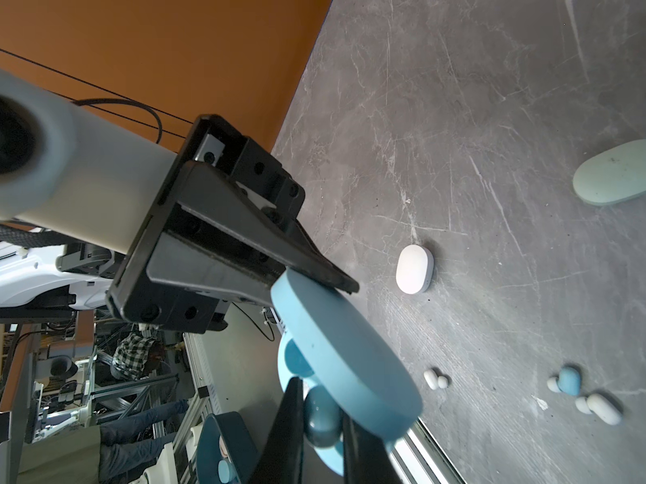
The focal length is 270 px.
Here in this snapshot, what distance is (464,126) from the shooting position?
13.27 inches

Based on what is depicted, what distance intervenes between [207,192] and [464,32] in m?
0.407

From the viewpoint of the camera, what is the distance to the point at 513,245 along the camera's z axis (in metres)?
0.289

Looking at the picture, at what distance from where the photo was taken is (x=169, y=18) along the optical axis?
0.486 m

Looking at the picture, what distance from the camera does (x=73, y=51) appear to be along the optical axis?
1.479 feet

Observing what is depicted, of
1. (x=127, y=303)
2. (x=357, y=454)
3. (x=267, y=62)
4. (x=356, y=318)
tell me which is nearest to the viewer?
(x=357, y=454)

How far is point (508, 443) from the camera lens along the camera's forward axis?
0.279 metres

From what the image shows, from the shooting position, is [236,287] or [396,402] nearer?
[396,402]

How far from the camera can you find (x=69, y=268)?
0.236 meters

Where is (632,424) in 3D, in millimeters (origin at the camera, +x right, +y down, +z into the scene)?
(249, 137, 222)

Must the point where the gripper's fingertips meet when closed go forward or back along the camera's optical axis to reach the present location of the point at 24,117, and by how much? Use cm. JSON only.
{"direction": "back", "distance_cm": 2.3}

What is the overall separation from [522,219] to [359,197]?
0.227m

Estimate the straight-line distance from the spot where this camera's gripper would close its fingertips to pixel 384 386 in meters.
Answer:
0.032

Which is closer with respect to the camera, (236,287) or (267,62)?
(236,287)

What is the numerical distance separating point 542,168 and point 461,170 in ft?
0.263

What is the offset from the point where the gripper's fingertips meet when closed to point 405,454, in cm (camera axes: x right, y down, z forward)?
(10.8, 20.9, 26.2)

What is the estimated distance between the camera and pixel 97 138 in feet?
0.336

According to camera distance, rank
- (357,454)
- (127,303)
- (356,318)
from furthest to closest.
(127,303) → (356,318) → (357,454)

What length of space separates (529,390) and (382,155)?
1.065ft

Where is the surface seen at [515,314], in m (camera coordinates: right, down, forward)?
(0.200, 0.070, 0.283)

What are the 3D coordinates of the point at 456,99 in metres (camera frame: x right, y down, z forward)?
(0.173, -0.174, 0.347)

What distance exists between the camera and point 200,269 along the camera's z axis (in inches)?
4.16

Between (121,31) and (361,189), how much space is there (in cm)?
49.1

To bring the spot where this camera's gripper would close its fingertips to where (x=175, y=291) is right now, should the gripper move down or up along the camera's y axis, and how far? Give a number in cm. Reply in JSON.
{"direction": "up", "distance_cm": 2.6}

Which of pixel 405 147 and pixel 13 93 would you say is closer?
pixel 13 93

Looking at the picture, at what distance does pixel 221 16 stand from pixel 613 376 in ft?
2.434

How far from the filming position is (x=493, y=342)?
0.295 m
